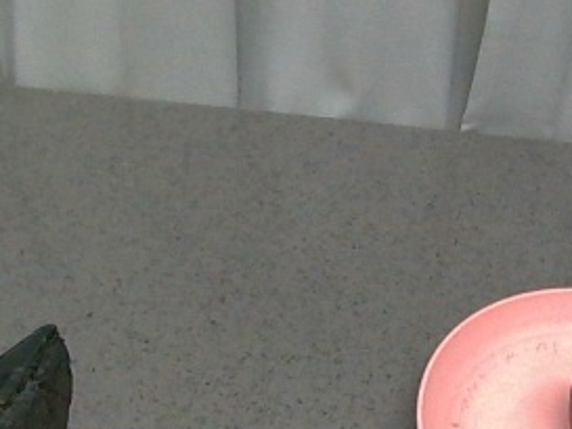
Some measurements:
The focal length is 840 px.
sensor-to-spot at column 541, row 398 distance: 46 cm.
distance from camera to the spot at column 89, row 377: 48 cm.
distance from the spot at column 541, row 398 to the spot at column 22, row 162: 44 cm.
